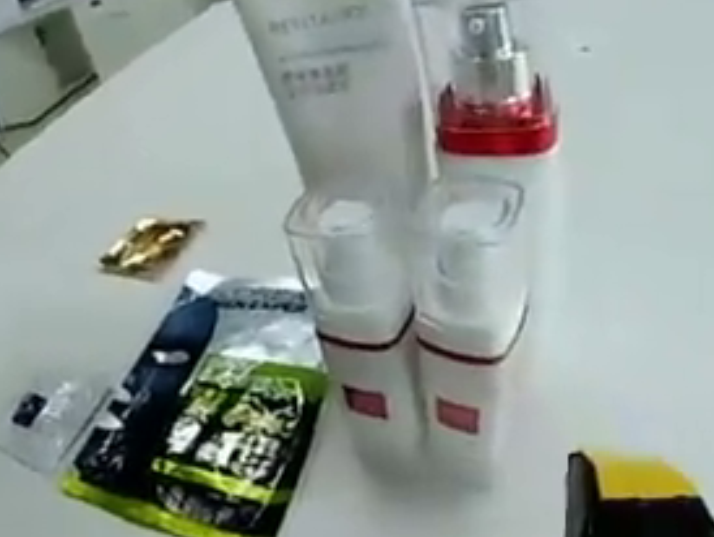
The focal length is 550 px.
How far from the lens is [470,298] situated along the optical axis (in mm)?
141

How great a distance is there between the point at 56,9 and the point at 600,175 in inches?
126.19

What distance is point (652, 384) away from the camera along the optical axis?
219 millimetres

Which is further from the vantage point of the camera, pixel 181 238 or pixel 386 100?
pixel 181 238

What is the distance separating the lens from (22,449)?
0.25m

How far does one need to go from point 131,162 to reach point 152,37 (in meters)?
2.36

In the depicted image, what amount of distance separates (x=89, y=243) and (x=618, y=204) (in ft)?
1.28

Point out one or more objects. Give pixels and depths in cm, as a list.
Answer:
- tall white tube (332, 87): 17.3 cm
- red collar (485, 108): 15.4 cm

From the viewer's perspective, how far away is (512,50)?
0.474 ft

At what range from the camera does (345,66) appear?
0.17 m

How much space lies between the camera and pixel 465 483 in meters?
0.20

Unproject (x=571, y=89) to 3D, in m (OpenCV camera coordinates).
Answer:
(0.192, -0.148, 0.437)

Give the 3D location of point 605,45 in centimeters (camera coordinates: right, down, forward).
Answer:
(26.8, -21.9, 49.9)

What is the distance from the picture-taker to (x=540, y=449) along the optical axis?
0.690ft

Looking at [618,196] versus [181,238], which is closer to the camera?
[618,196]

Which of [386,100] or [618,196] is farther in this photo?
[618,196]

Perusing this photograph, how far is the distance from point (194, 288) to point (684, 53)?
50.5 cm

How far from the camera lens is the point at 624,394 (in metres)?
0.22
